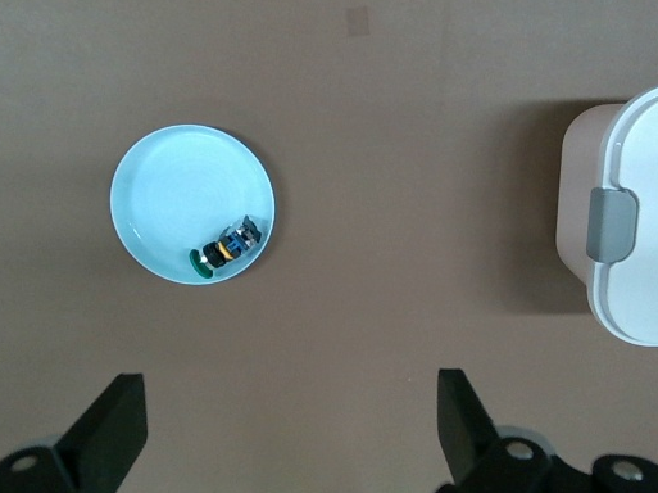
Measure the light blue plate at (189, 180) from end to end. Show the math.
Actual span ≈ 18.4 cm
Edge pixels: (133, 146), (250, 263)
Span in the image = √((250 - 133)² + (263 - 146)²) = 165 px
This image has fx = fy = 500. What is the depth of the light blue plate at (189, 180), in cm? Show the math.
Depth = focal length × actual span / span in the image = 500 × 18.4 / 165 = 55.8 cm
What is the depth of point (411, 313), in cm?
60.4
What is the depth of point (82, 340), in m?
0.612
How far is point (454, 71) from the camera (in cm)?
54.6
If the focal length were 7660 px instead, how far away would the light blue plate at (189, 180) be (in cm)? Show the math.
Depth = focal length × actual span / span in the image = 7660 × 18.4 / 165 = 854.2 cm
